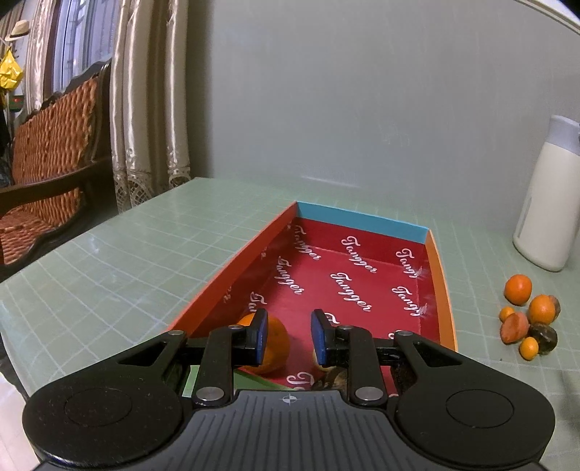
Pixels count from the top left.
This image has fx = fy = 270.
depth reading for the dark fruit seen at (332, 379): 175mm
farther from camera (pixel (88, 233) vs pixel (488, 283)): Pixel (88, 233)
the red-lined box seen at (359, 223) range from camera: 306mm
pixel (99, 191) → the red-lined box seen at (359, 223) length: 687mm
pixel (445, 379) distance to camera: 60mm
